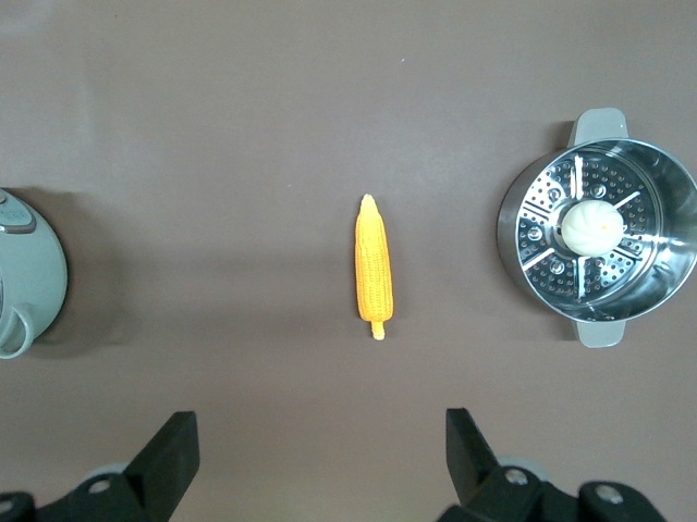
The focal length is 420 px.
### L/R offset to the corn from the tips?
right by 4.6 cm

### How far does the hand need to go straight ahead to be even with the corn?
42.2 cm

